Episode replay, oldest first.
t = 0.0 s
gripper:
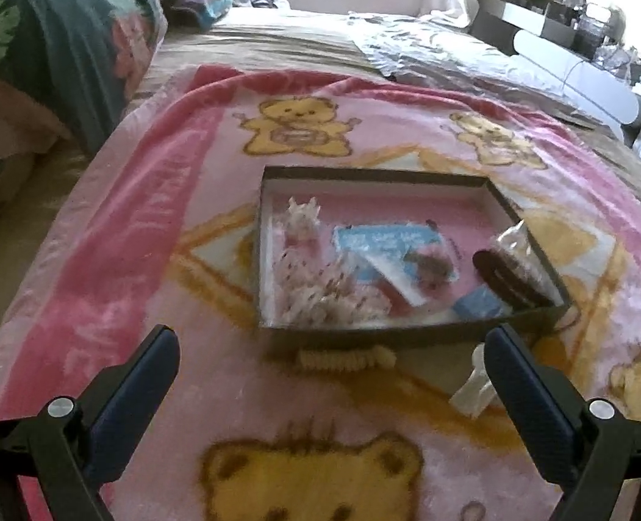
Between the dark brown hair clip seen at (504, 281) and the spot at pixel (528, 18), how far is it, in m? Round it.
2.43 m
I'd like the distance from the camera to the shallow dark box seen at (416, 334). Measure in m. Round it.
0.29 m
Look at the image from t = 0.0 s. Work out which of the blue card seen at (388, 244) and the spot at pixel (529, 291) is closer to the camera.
the spot at pixel (529, 291)
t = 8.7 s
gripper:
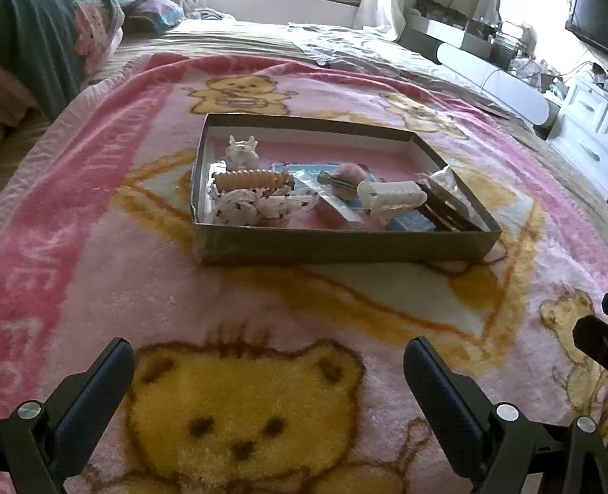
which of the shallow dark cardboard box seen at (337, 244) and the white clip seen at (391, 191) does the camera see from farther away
the white clip
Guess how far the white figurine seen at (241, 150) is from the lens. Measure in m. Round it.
0.34 m
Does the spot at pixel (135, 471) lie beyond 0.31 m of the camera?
no
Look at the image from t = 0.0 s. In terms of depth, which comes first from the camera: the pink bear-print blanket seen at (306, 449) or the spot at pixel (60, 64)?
the pink bear-print blanket seen at (306, 449)
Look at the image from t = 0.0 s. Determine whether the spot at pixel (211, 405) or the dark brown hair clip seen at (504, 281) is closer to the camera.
the spot at pixel (211, 405)
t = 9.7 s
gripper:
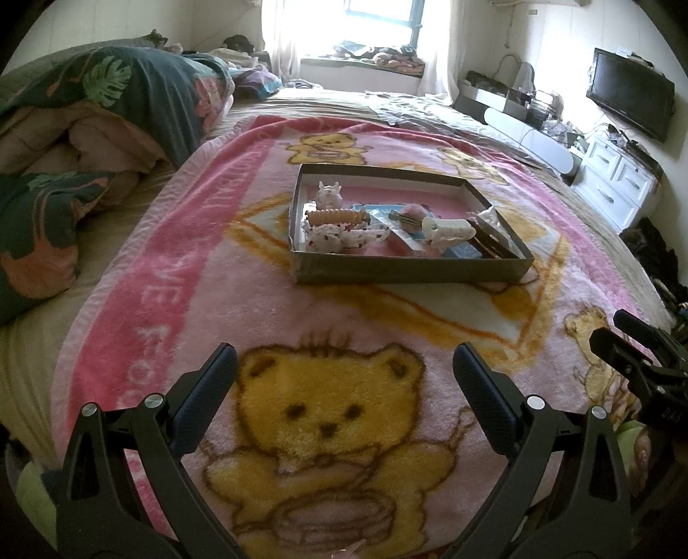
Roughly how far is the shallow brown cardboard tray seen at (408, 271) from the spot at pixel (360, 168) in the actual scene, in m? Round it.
0.23 m
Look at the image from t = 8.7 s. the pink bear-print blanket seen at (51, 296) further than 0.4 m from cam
no
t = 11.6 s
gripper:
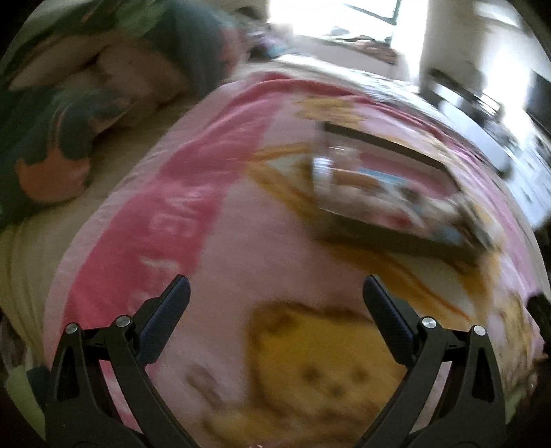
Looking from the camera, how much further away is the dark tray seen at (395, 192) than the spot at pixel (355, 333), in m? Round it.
0.10 m
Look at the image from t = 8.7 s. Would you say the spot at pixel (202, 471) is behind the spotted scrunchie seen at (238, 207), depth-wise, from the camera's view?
no
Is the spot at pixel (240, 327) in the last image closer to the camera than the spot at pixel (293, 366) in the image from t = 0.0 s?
yes
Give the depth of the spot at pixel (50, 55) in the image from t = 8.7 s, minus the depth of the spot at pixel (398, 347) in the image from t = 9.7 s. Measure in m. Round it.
0.09 m
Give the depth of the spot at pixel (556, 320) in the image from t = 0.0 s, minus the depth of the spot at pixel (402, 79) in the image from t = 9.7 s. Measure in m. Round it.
-1.92 m
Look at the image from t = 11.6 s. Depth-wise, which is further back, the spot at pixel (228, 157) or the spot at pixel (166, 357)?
the spot at pixel (228, 157)
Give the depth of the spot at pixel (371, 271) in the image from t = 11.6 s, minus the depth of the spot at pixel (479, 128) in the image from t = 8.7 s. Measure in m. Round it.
-0.49 m
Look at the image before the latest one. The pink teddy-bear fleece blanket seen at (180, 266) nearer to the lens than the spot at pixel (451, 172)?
yes
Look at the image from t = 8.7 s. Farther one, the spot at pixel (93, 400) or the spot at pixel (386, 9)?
the spot at pixel (386, 9)
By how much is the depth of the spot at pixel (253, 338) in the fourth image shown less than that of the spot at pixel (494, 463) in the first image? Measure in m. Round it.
0.09 m
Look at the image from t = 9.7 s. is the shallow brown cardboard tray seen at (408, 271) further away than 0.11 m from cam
yes
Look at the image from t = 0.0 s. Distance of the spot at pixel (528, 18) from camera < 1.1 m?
no
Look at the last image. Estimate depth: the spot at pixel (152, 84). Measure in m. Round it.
0.32 m
